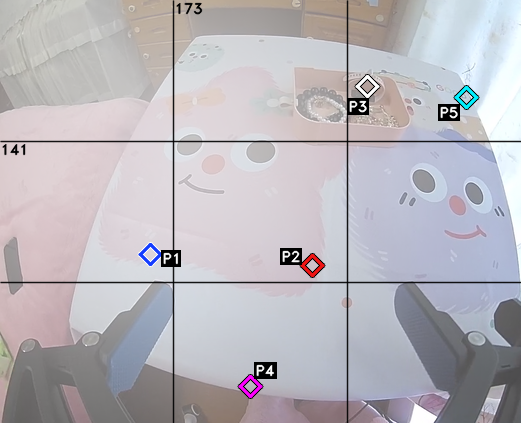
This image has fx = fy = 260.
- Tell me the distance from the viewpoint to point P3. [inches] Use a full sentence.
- Relative to the camera, point P3 sits at a depth of 15.5 inches.
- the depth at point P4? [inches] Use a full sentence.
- From where the picture was taken, point P4 is about 9.7 inches away.
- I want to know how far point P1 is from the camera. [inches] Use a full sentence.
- Seen from the camera, point P1 lies at a depth of 12.6 inches.
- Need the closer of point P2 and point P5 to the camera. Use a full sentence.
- Between point P2 and point P5, the lens is nearest to point P2.
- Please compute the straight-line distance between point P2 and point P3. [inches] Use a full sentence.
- As the crow flies, point P2 to point P3 is 12.7 inches.
